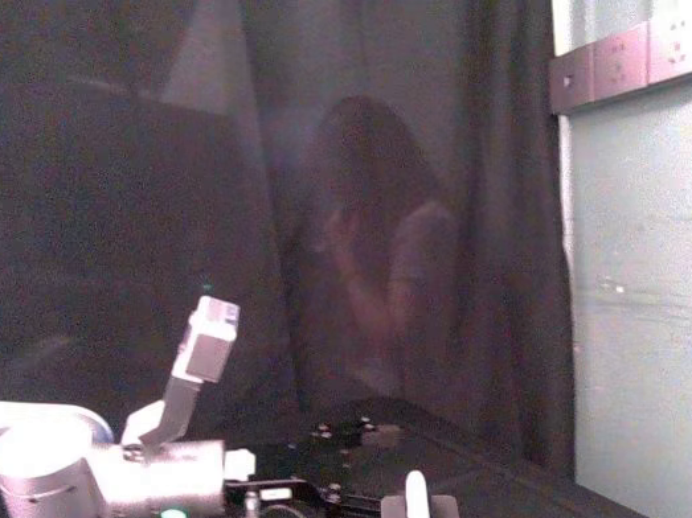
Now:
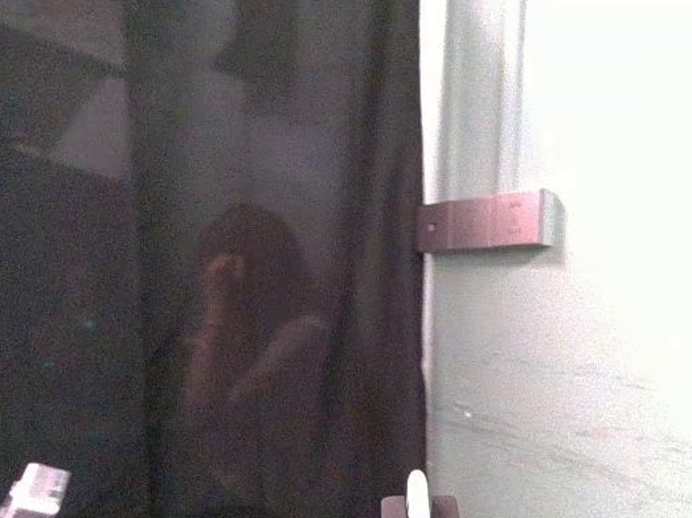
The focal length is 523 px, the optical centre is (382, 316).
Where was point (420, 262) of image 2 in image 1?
[554, 126]
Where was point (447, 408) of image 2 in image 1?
[595, 287]
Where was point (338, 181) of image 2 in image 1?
[457, 43]
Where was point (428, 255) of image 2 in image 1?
[563, 117]
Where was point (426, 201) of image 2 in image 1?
[559, 51]
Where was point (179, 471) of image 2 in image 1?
[322, 363]
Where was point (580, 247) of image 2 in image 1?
out of view
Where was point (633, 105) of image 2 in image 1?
out of view
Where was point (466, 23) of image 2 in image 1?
out of view
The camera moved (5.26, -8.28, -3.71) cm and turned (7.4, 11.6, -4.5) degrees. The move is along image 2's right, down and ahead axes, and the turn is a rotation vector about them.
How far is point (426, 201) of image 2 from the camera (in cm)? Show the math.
In image 1: (559, 51)
Lens distortion: small
With the camera's turn undone = (559, 51) rotated by (-7.4, -11.6, 4.5) degrees = (457, 150)
Shift in y = 150 − 201 = -51 px
Pixels from centre = 150 − 316 = -166 px
Depth = (focal length × move down − pixels from centre × move ahead) ÷ shift = (523 × (-8.28) − (-166) × (-3.71)) ÷ (-51) = (-4330.44 − 615.86) ÷ (-51) = -4946.3 ÷ (-51) = 97.0 cm
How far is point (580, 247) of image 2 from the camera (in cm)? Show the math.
In image 1: out of view, so can't triangulate
Estimated depth ≈ 76.9 cm
